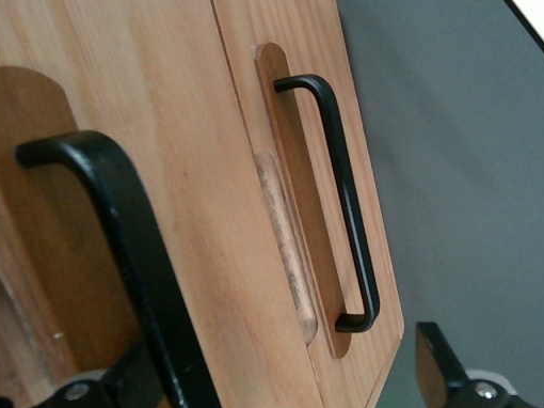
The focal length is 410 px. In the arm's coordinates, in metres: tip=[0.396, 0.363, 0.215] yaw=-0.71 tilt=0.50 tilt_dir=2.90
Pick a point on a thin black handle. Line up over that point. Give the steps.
Thin black handle: pixel (92, 155)
Spot straight below the gripper: (426, 164)
Error right in the image: about -0.029 m
Error up in the image: about 0.077 m
Image right, in the arm's axes = (cos(yaw), sin(yaw)) = (cos(-0.71), sin(-0.71)) = (0.758, -0.652)
Image up, in the arm's axes = (-sin(yaw), cos(yaw)) = (0.652, 0.758)
Move = error right * image right + error up * image up = -0.029 * (0.758, -0.652) + 0.077 * (0.652, 0.758) = (0.028, 0.077) m
New position = tip + move = (0.396, 0.363) + (0.028, 0.077) = (0.424, 0.440) m
Length of the move = sqrt(0.028^2 + 0.077^2) = 0.082 m
Lined up already (within 0.02 m)? 0.082 >= 0.02, so no
